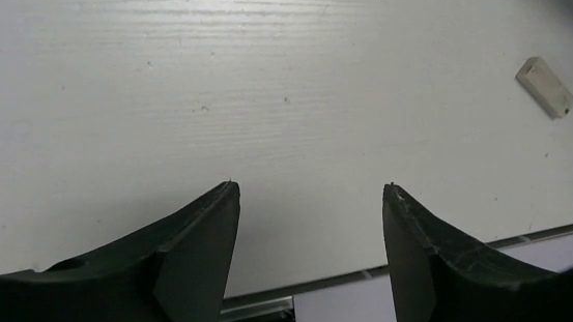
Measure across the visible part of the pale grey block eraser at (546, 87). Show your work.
True span ≈ 2.4 cm
Endpoints: (535, 98), (558, 77)
Span in the image = √((558 - 535)² + (98 - 77)²) = 31 px
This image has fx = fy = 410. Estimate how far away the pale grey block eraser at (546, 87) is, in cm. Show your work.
Distance = focal length × true span / span in the image = 410 × 2.4 / 31 = 31.7 cm
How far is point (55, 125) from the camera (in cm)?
24.1
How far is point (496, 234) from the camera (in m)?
0.344
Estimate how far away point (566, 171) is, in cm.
35.5
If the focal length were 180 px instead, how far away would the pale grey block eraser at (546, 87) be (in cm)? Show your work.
Distance = focal length × true span / span in the image = 180 × 2.4 / 31 = 13.9 cm
